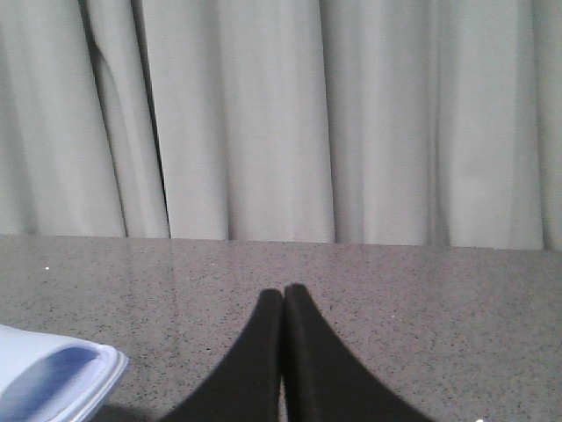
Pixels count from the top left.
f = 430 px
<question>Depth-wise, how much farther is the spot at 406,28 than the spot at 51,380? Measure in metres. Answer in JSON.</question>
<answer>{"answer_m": 0.297}</answer>
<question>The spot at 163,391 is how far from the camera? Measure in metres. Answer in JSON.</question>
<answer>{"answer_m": 0.354}</answer>
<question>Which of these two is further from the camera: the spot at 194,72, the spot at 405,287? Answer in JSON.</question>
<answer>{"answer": "spot at 194,72"}</answer>
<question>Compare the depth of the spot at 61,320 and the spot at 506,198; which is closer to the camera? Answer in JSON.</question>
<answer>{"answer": "spot at 61,320"}</answer>
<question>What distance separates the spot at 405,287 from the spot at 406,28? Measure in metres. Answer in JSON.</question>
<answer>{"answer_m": 0.328}</answer>
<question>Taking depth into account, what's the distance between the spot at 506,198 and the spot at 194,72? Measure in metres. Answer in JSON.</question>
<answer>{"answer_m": 0.465}</answer>
